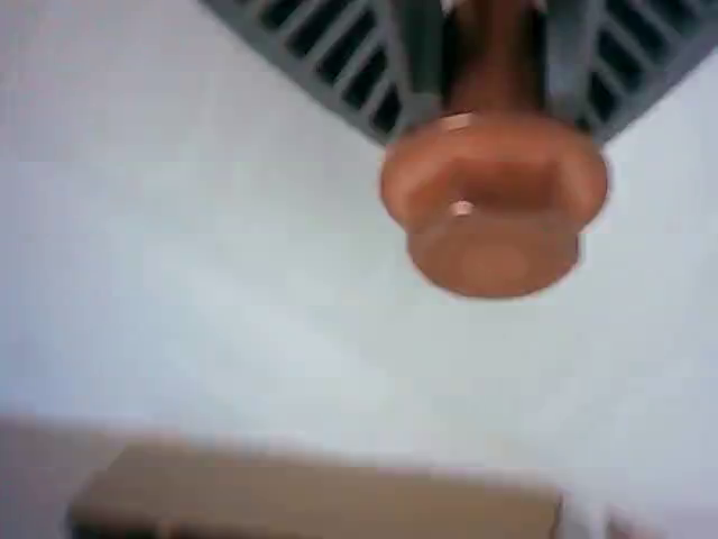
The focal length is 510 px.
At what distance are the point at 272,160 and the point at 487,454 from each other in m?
0.206

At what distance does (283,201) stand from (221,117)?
2.25 inches

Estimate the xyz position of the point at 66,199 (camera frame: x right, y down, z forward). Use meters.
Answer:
(-0.148, -0.033, 0.270)

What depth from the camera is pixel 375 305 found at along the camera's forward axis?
0.976 ft

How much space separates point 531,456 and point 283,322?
16.1 cm

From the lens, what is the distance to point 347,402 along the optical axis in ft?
0.911

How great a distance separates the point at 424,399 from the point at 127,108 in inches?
9.04

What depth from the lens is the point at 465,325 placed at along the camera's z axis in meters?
0.305

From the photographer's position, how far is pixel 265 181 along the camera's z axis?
29.3 cm

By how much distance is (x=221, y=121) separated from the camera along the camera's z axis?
0.286m

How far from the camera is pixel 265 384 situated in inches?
10.60

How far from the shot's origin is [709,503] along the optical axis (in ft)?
1.027

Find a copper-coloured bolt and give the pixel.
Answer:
(494, 208)

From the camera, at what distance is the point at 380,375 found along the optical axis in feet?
0.941

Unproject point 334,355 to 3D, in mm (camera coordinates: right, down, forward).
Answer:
(-7, 51, 284)
